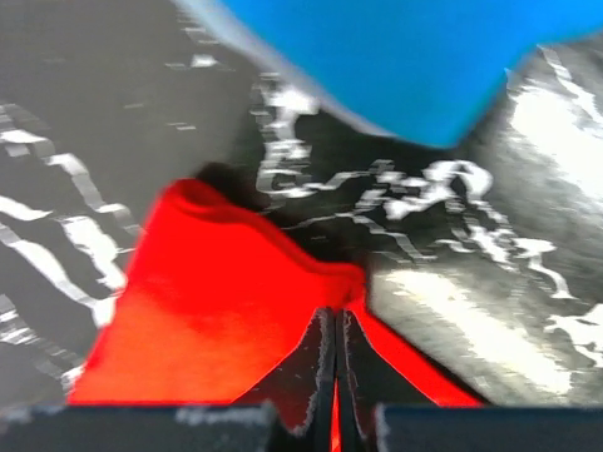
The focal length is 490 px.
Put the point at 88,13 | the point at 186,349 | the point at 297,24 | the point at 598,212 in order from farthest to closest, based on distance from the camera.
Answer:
1. the point at 186,349
2. the point at 88,13
3. the point at 598,212
4. the point at 297,24

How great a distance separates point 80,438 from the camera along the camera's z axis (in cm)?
3.3

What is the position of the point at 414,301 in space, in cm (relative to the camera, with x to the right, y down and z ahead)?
(3.9, 2.6, 16.5)

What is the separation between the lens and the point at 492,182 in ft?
0.468

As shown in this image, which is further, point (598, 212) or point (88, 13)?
point (88, 13)

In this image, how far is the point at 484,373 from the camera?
0.546 feet

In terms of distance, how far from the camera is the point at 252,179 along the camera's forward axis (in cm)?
16.6

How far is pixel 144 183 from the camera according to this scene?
179 mm

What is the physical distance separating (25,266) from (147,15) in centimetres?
11.9

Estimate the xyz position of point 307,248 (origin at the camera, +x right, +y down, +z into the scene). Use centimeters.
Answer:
(0.2, 0.8, 16.9)

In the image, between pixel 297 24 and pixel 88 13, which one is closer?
pixel 297 24

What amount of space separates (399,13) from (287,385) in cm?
6.4

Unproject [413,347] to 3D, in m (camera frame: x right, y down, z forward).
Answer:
(0.040, 0.044, 0.171)

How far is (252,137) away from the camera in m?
0.160

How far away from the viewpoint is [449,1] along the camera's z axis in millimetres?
72

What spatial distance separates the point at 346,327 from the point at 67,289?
13.8 cm

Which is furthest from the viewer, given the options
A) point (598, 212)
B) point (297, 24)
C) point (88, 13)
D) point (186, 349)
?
point (186, 349)

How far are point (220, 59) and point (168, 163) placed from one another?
0.040 m

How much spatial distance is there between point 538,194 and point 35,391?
0.240 m

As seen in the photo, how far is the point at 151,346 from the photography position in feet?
0.649

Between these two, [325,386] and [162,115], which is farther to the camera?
[162,115]

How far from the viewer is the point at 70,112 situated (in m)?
0.177

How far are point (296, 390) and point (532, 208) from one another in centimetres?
9.6
